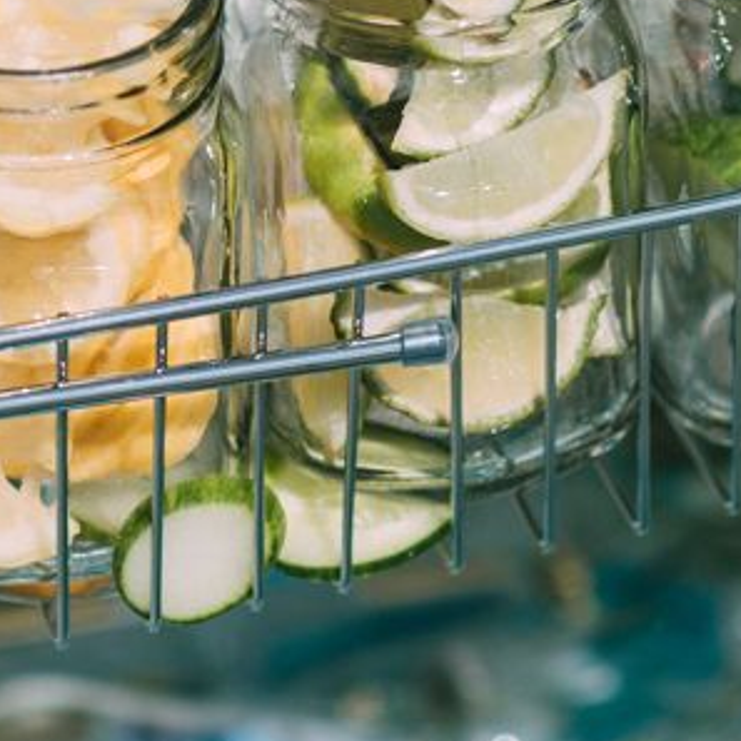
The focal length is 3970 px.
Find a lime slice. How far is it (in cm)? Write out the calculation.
Location: (512, 170)
Endpoints: (405, 223), (627, 96)
Apparent size = √((627 - 405)² + (223 - 96)²) = 256 px
True size ≈ 4.7 cm
Depth = focal length × true size / apparent size = 3970 × 4.7 / 256 = 72.9 cm
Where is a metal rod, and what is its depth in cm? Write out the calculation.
Location: (550, 400)
Endpoints: (547, 552), (555, 250)
Apparent size = √((555 - 547)² + (552 - 250)²) = 302 px
True size ≈ 5.6 cm
Depth = focal length × true size / apparent size = 3970 × 5.6 / 302 = 73.6 cm
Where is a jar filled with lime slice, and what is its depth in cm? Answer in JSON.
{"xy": [442, 123], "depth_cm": 72.4}
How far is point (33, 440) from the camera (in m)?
0.727
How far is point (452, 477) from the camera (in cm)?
74.5
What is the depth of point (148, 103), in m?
0.698
